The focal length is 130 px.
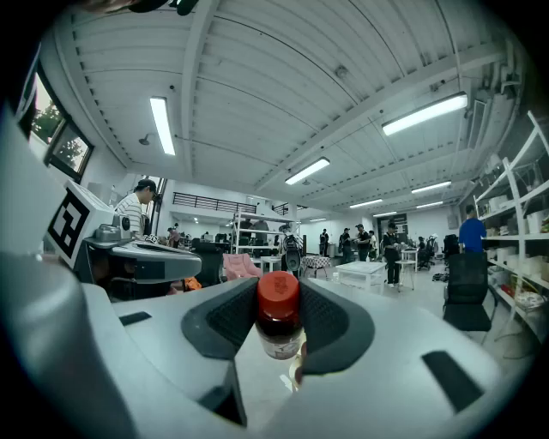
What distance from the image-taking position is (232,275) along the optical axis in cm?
229.1

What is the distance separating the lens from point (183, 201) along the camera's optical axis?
6.31 metres

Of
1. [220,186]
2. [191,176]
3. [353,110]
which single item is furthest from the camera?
[220,186]

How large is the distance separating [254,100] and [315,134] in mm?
1094

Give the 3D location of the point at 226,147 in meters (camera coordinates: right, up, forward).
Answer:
(-1.019, 1.356, 2.303)

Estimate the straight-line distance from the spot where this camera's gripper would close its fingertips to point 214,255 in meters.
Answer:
2.23

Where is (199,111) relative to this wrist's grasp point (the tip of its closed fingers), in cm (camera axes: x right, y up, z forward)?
(-114.7, 158.5, 133.2)

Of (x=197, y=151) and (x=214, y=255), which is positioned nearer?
(x=214, y=255)

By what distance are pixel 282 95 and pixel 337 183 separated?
116.00 inches

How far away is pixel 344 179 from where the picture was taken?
10.993ft

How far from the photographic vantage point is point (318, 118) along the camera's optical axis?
1.60 m

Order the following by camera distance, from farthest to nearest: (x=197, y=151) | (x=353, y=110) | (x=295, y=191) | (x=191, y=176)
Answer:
1. (x=295, y=191)
2. (x=191, y=176)
3. (x=197, y=151)
4. (x=353, y=110)

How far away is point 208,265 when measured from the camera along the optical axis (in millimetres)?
1856

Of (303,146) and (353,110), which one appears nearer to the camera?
(353,110)

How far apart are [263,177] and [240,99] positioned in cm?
223.6

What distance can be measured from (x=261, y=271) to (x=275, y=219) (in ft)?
5.71

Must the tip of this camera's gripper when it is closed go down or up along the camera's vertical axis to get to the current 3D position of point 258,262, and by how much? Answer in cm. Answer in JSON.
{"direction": "down", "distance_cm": 122.4}

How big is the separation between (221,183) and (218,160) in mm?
991

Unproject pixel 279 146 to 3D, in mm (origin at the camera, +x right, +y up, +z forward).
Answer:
(38, 1310, 2284)

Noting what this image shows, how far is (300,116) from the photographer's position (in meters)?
1.59

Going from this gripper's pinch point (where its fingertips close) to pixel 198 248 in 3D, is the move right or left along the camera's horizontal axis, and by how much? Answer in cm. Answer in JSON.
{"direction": "left", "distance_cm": 128.1}

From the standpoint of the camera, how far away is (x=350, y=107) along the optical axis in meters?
1.31

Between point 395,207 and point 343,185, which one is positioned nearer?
point 343,185

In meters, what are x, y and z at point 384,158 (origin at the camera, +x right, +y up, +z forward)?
(2.317, 1.228, 2.177)

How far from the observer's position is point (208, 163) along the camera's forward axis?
285.2 centimetres

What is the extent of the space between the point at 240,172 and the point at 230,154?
31.20 inches

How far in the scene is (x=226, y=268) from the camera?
2.46m
